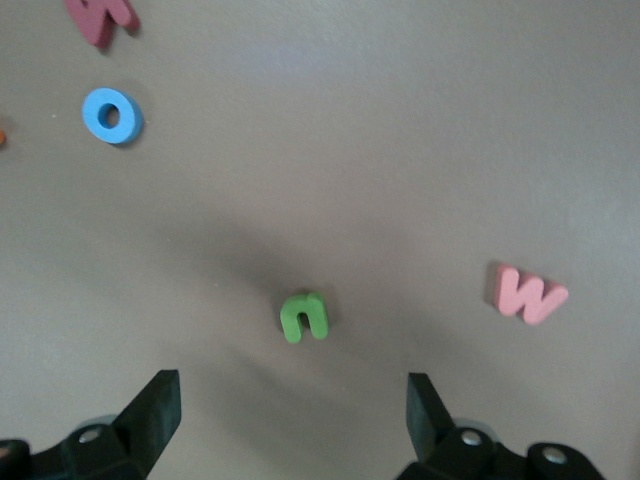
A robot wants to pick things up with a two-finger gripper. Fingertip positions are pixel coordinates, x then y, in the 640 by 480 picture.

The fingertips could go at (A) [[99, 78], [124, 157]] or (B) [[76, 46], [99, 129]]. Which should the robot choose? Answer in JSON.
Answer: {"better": "A", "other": "finger_hits_object"}

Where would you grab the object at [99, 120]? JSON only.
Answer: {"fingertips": [[114, 66], [117, 165]]}

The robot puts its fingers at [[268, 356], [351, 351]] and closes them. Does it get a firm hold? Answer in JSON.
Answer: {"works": false, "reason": "misses"}

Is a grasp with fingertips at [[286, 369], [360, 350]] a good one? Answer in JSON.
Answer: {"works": false, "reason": "misses"}

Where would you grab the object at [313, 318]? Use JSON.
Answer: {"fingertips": [[263, 319], [346, 310]]}

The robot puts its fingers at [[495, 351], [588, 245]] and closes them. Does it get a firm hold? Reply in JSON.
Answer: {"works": true}

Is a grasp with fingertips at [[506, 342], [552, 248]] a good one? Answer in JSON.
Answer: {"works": true}

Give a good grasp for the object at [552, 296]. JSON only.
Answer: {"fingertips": [[502, 331], [543, 254]]}

